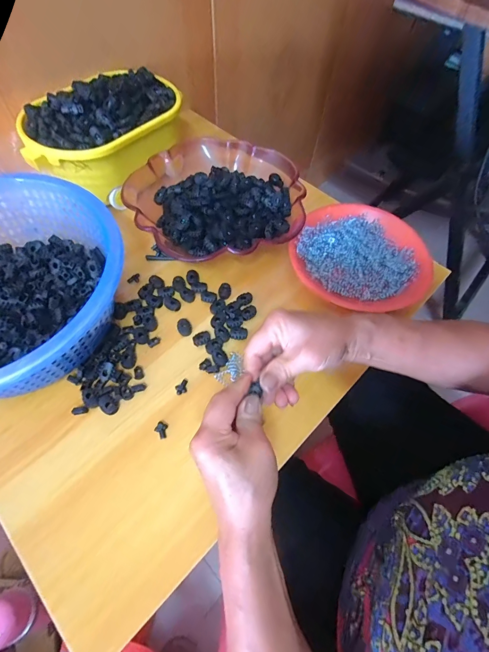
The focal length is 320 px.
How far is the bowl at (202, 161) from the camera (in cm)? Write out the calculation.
Opposite edges: (120, 195), (305, 195)
Real size ≈ 28.4 cm
Size in the image = 305 - 120 = 185 px
Distance = focal length × real size / size in the image = 320 × 28.4 / 185 = 49.1 cm
